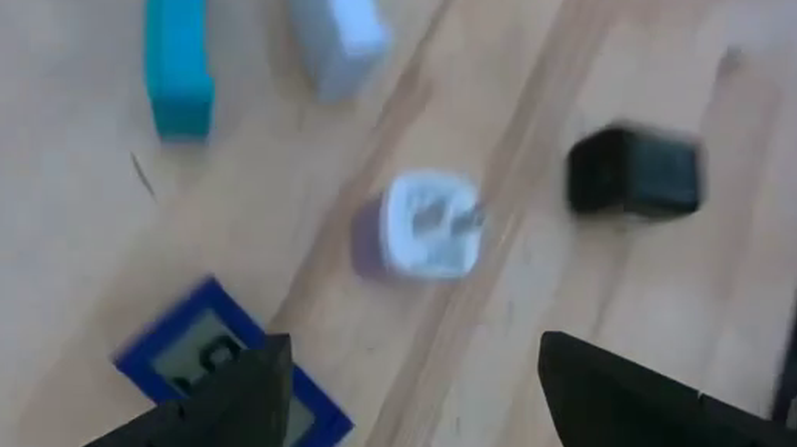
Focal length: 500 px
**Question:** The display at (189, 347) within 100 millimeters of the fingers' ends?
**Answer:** Yes

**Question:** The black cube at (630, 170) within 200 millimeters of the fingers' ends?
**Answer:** Yes

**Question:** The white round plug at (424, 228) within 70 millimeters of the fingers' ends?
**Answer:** Yes

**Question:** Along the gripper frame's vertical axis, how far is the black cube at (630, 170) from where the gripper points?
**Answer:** 26 millimeters up

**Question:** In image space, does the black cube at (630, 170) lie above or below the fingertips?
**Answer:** Above

